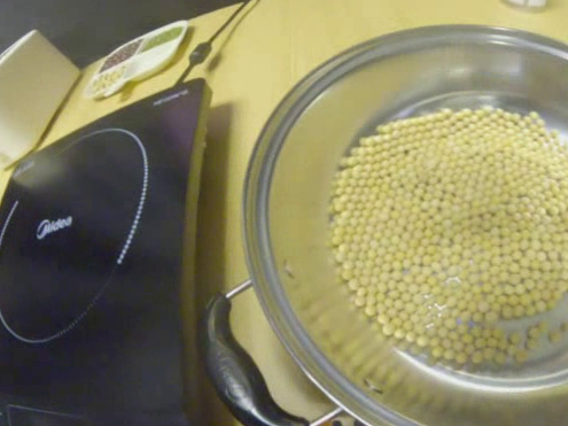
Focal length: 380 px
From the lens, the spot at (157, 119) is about 0.280 m away.
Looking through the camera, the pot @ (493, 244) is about 0.196 m away.
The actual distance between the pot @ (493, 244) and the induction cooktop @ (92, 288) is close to 0.254 m.
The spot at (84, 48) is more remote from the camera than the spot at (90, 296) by 0.314 m.
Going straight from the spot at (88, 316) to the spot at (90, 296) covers 0.014 m.
